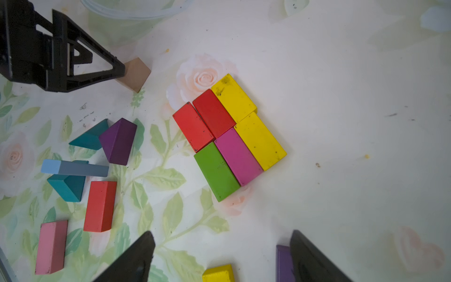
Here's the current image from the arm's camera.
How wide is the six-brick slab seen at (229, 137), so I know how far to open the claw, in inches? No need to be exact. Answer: 3 inches
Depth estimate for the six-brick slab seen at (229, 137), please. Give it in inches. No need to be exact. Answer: 7 inches
